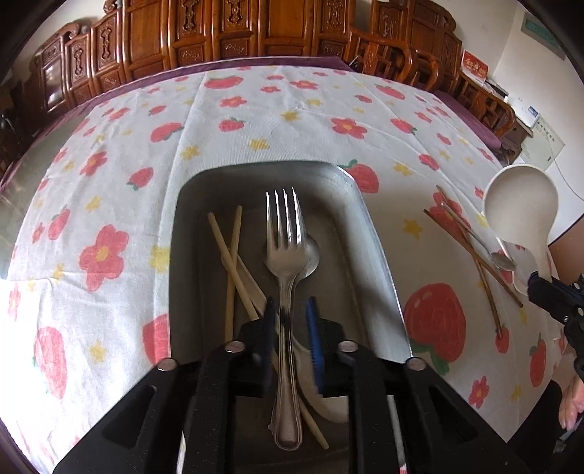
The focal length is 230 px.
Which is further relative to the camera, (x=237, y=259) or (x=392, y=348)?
(x=237, y=259)

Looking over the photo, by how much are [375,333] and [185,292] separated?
0.129 m

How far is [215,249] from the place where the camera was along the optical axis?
174 millimetres

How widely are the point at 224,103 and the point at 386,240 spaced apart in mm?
317

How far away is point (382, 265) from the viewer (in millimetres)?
123

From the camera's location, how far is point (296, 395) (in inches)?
4.77

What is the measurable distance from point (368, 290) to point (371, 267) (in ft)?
0.062

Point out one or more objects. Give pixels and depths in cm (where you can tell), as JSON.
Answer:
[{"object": "white plastic spoon", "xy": [518, 208]}, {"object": "metal spoon", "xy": [312, 255], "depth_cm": 16.4}, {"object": "grey metal utensil box", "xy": [379, 262], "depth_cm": 12.5}, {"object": "metal fork", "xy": [286, 255], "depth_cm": 15.6}]

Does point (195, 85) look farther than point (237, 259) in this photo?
Yes

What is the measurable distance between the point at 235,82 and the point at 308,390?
1.608 ft

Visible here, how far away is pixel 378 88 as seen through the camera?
40.4 centimetres

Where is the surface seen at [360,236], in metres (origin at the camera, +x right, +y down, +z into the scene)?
(0.047, -0.008, 0.150)

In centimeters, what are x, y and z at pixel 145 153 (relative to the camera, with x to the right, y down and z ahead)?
(-19.1, -12.4, 22.9)

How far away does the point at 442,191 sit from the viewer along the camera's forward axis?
242mm

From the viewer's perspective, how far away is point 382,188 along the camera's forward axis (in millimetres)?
228

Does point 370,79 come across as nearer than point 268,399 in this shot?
No

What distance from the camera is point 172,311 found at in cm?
10.0

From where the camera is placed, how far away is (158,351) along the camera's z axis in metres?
0.132
